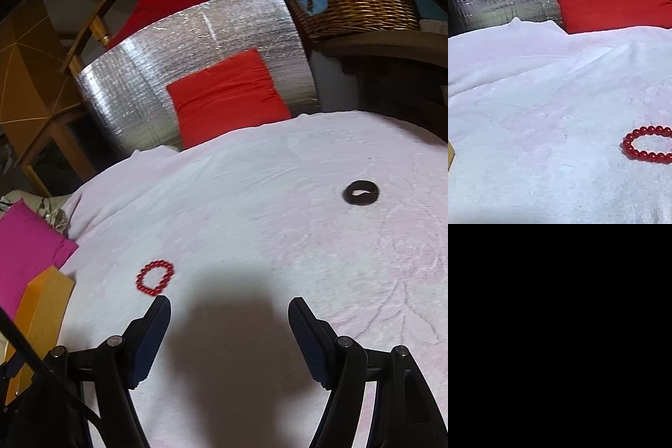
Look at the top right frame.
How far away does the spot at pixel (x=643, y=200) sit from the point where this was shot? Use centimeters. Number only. 20.3
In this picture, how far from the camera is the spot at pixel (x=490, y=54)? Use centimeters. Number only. 55.6
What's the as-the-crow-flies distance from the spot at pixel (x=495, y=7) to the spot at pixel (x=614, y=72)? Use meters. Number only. 0.713
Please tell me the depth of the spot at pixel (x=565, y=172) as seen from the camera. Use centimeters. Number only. 24.7
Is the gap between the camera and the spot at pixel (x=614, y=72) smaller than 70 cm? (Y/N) Y
